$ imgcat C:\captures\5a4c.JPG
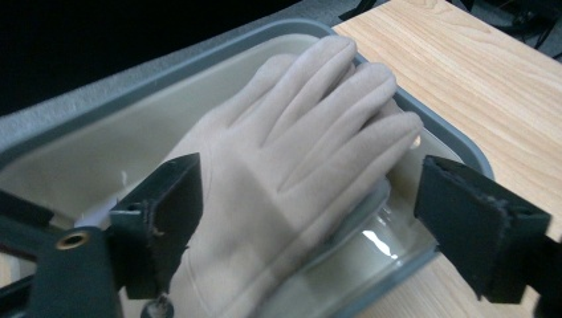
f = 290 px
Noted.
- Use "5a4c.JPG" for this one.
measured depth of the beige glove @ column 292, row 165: 5.4 inches
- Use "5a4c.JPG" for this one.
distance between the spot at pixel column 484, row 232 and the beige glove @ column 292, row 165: 3.2 inches
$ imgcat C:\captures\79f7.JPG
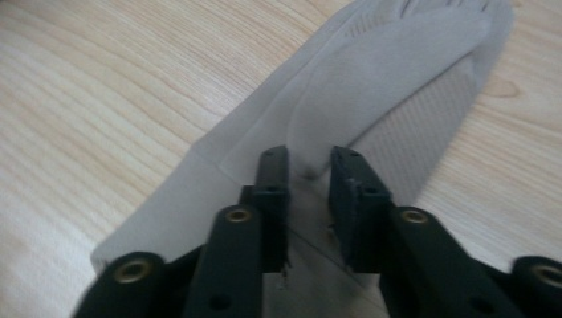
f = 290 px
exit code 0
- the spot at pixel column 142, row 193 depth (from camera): 4.8 inches
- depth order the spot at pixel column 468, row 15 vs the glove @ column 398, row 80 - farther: the spot at pixel column 468, row 15
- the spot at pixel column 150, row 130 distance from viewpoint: 5.3 inches
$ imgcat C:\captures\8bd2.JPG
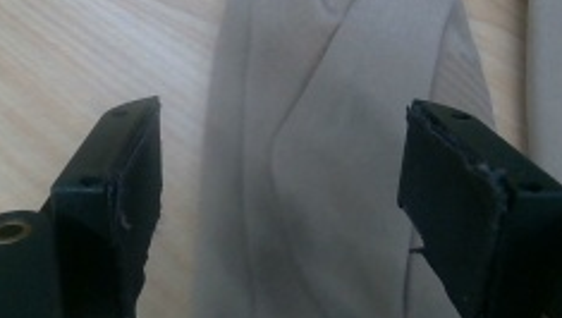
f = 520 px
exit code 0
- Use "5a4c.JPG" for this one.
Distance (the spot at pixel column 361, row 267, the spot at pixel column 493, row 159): 5.9 inches
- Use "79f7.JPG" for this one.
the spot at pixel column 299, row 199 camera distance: 4.1 inches
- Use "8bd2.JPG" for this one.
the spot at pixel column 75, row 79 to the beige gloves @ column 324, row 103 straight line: 3.0 inches
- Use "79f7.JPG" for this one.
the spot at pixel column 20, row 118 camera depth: 5.4 inches
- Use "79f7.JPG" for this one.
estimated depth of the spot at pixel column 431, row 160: 4.4 inches
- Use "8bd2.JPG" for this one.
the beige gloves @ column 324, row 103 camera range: 5.6 inches
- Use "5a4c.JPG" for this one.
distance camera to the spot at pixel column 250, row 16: 54.4 inches
